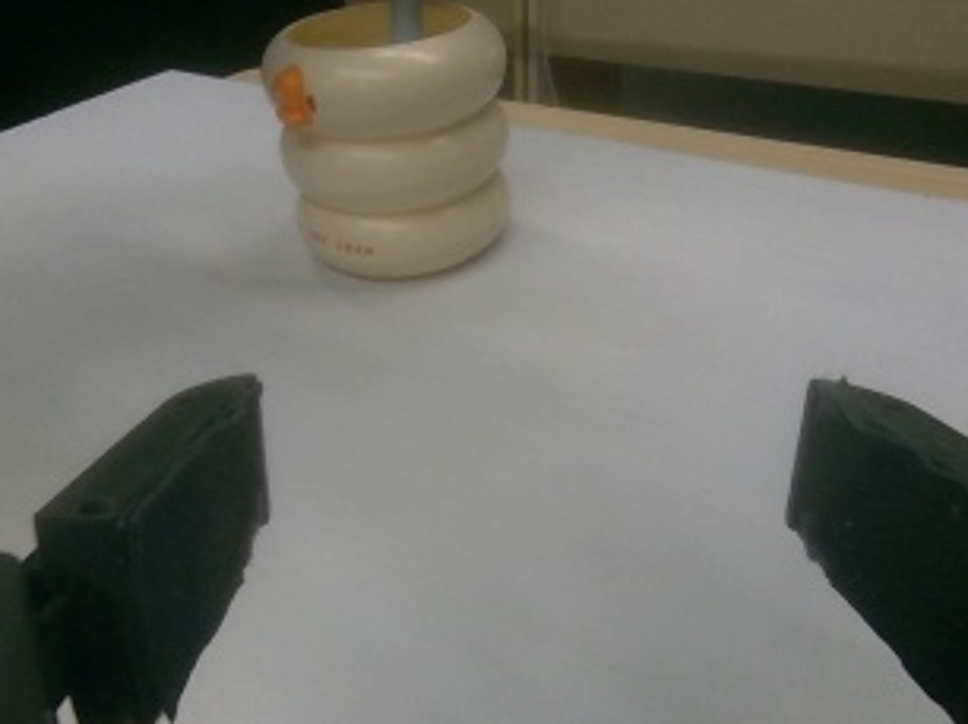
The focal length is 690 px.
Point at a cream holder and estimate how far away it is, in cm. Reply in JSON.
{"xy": [393, 121], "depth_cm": 26.8}
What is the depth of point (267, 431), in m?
0.25
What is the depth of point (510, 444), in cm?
23.4
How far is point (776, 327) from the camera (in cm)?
27.5
